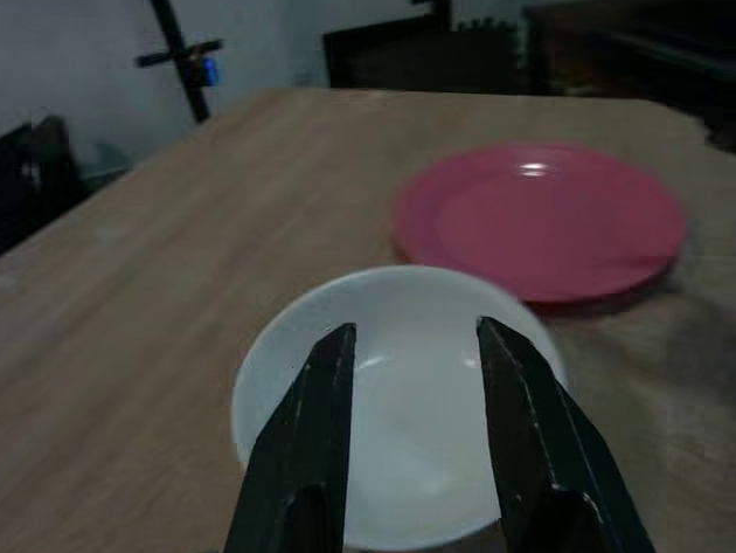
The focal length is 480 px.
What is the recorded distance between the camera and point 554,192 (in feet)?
1.225

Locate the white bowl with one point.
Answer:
(404,405)

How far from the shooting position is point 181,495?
23.0 centimetres

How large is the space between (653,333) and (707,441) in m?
0.064

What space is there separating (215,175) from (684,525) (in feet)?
1.539

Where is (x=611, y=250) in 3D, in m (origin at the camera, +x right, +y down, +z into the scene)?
(0.159, -0.017, 0.306)

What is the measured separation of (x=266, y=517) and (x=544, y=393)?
0.046 meters

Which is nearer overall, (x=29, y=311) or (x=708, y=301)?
(x=708, y=301)

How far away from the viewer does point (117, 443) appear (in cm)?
26.3

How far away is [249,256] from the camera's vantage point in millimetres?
375

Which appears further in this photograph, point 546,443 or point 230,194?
point 230,194

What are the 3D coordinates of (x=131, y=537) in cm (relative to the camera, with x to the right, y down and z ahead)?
(-10.9, 12.1, 22.1)

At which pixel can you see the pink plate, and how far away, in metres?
(536, 218), 0.352 metres

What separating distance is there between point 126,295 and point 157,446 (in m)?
0.152

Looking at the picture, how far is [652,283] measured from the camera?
28.3cm

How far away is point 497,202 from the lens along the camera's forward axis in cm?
37.7

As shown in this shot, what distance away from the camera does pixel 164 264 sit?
38.7 cm

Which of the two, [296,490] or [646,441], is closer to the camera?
[296,490]

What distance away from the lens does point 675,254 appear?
0.292 m
